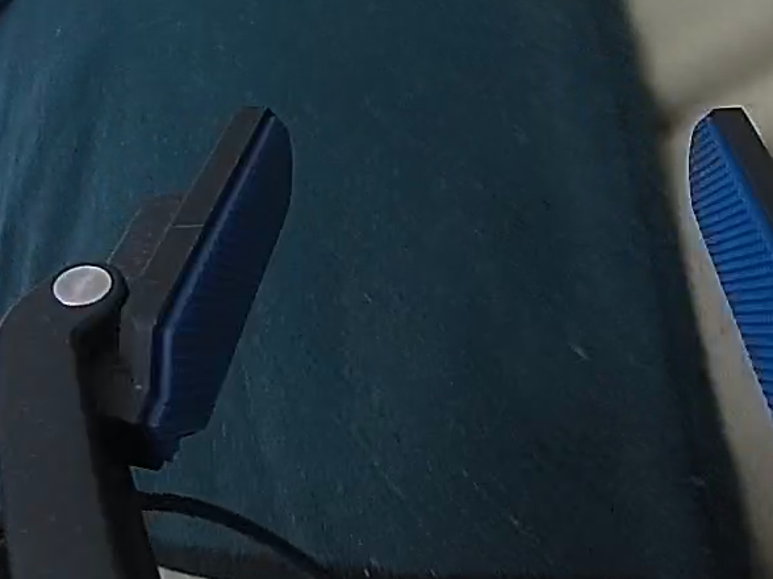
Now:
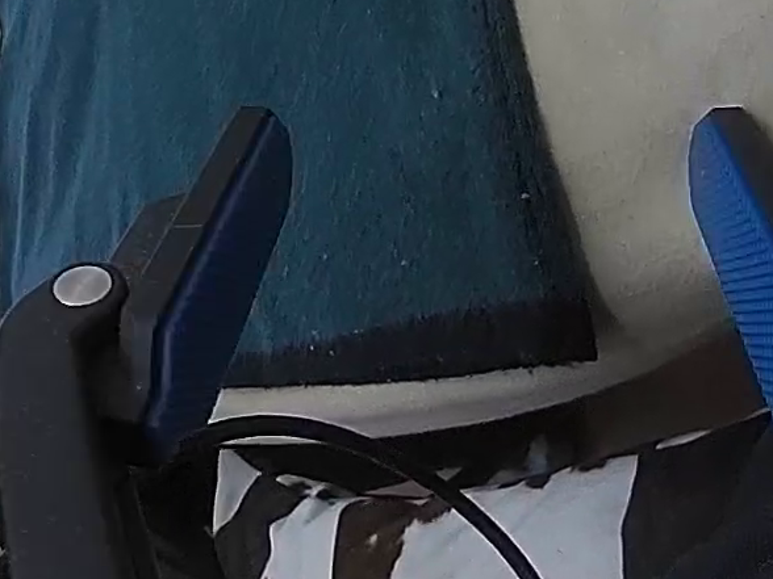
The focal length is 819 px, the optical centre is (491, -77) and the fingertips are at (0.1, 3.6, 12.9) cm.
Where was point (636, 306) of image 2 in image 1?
out of view
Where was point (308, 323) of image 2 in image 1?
[365, 550]
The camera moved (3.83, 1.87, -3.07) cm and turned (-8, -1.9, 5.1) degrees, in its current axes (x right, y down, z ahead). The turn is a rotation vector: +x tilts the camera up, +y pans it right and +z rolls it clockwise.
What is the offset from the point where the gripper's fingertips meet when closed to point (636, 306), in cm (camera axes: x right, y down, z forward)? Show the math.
In image 1: out of view, so can't triangulate
Estimated depth ≈ 13.8 cm
Right of the camera ≈ 2.7 cm
Down from the camera ≈ 7.1 cm
From the fingertips = (right, down, depth) - fingertips = (2.7, 7.1, 13.8) - (0.1, 3.6, 12.9) = (2.6, 3.5, 0.9) cm
Would the fingertips close on that exact spot? no
